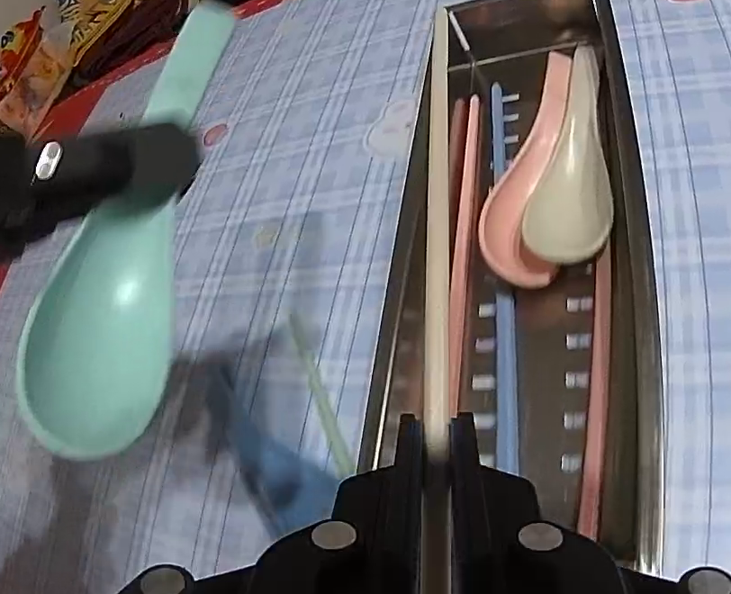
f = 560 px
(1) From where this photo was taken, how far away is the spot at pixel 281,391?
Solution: roughly 26.2 centimetres
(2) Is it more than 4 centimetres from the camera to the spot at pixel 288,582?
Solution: yep
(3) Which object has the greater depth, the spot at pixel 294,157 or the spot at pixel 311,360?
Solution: the spot at pixel 294,157
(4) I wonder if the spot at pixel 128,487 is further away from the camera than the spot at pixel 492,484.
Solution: yep
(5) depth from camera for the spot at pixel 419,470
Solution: roughly 9.7 centimetres
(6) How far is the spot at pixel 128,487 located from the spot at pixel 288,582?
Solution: roughly 26.1 centimetres
